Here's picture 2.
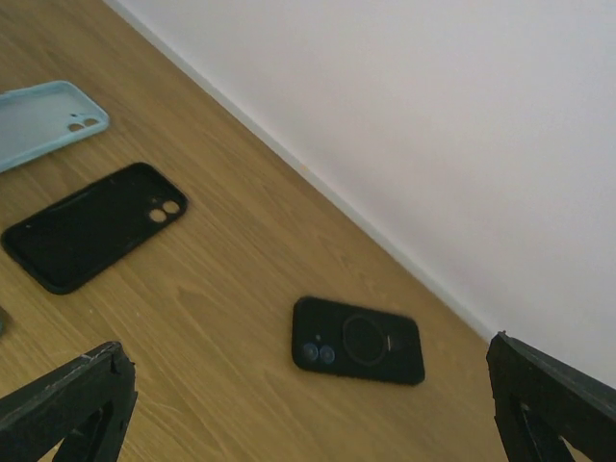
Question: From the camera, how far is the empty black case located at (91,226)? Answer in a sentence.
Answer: It's 34.4 cm away.

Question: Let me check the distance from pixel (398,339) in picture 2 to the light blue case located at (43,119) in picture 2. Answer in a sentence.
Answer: My estimate is 43.8 cm.

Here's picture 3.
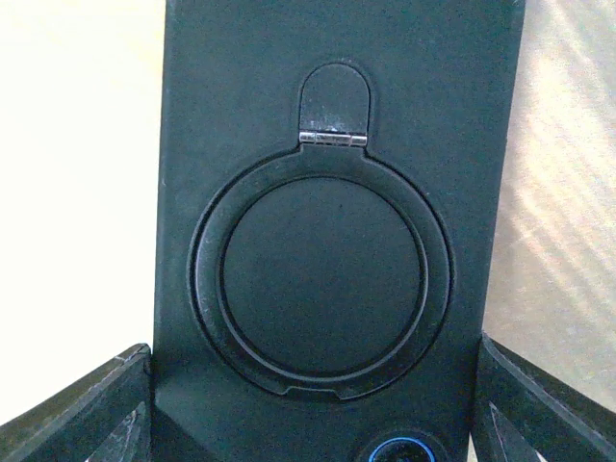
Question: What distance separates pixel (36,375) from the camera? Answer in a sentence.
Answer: The camera is 10.5 cm from pixel (36,375).

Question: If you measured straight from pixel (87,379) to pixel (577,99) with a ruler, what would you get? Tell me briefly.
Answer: Around 12.2 cm, point to point.

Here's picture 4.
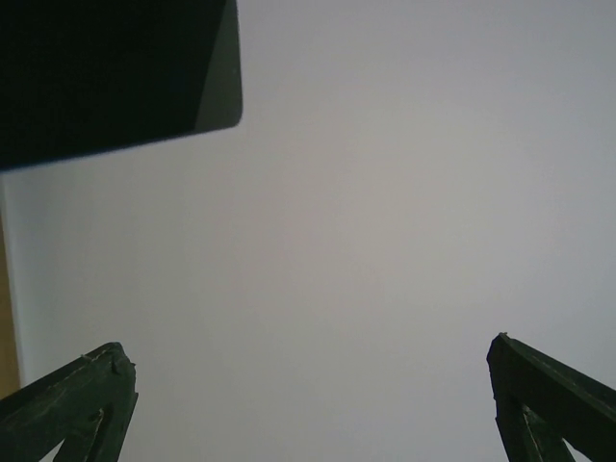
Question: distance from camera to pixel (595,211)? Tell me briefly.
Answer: Approximately 51.2 cm.

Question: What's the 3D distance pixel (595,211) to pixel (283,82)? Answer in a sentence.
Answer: The distance is about 46.5 cm.

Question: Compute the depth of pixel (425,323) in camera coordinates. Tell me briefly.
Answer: Maybe 52.0 cm.

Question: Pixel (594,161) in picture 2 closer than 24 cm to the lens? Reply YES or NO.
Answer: NO

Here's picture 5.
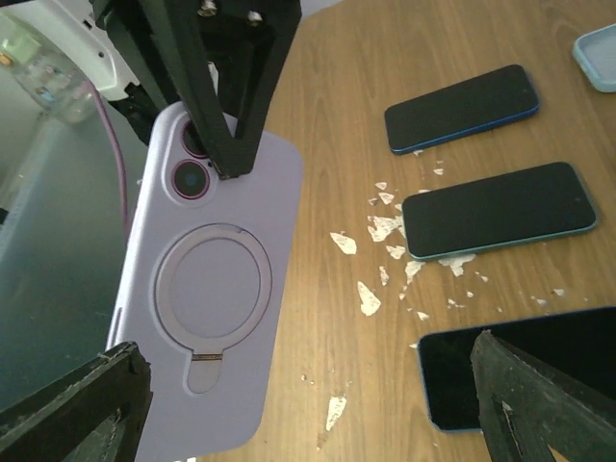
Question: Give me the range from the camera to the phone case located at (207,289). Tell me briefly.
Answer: 15.8 cm or so.

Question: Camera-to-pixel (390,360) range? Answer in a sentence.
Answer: Pixel (390,360) sits about 30.9 cm away.

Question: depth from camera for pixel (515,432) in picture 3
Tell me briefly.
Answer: Somewhere near 5.4 cm.

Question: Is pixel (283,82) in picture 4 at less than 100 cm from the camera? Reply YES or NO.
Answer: YES

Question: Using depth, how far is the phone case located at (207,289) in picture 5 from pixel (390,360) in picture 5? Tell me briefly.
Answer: Just about 20.4 cm.

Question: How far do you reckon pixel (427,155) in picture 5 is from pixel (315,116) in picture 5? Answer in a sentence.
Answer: That's roughly 16.7 cm.

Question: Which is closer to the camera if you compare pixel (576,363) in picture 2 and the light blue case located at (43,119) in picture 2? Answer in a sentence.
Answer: The light blue case located at (43,119) in picture 2 is closer.

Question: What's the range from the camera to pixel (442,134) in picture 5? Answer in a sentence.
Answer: It's 38.5 cm away.

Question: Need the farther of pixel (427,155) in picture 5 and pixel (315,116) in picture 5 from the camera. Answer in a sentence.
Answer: Pixel (315,116) in picture 5 is farther.

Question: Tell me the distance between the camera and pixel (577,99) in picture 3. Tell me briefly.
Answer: Roughly 8.9 cm from the viewpoint.

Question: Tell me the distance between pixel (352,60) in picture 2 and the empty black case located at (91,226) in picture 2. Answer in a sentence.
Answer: My estimate is 31.1 cm.

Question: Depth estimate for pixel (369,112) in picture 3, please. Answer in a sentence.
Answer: I'd estimate 8.1 cm.

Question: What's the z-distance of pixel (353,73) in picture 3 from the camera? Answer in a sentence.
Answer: Its depth is about 8.0 cm.

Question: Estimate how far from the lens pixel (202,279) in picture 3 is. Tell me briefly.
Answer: Estimated at 8.2 cm.

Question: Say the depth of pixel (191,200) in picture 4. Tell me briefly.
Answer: About 51.3 cm from the camera.

